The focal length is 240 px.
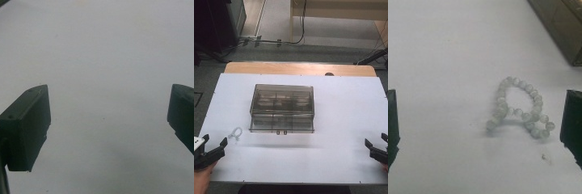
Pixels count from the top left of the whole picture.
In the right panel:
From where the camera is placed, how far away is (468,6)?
0.897ft

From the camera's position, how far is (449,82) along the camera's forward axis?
189 mm

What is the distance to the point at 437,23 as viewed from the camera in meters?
0.24

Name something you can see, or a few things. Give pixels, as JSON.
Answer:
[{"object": "small bead bracelet", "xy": [520, 106]}]

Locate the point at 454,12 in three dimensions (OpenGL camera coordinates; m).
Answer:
(-0.034, 0.091, -0.260)

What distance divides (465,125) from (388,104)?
0.09 m

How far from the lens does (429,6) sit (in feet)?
0.86

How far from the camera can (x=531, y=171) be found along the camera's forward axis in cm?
14.9

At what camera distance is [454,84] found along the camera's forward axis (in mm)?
188

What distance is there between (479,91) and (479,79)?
1.4cm

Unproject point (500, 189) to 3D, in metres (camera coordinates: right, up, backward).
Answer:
(0.009, -0.053, -0.138)

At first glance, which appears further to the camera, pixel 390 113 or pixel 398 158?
pixel 398 158

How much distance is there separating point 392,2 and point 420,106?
15.3cm

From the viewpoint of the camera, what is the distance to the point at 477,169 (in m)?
0.14

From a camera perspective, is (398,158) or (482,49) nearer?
(398,158)

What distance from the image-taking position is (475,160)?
148 mm

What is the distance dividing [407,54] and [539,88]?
0.12m

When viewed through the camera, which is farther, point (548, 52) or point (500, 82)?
point (548, 52)
